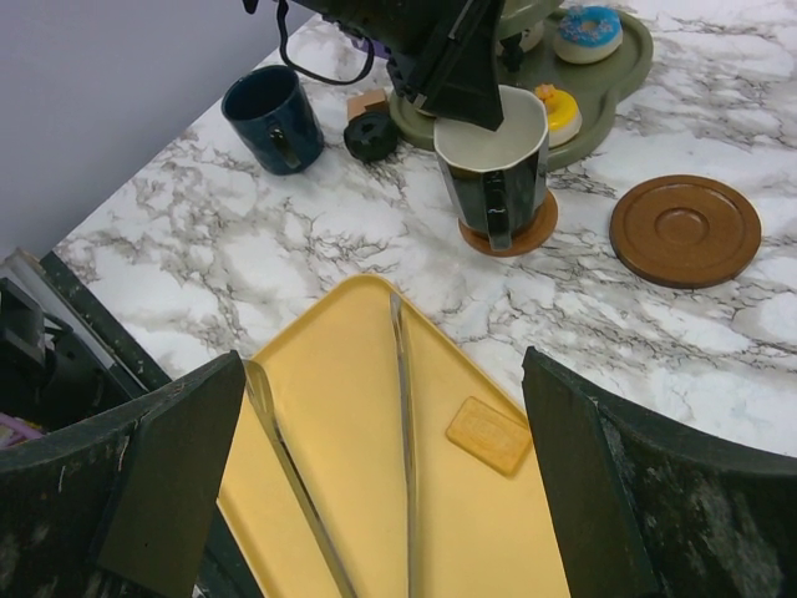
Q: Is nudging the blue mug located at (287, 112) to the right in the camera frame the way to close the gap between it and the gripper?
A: yes
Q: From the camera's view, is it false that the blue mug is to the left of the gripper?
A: no
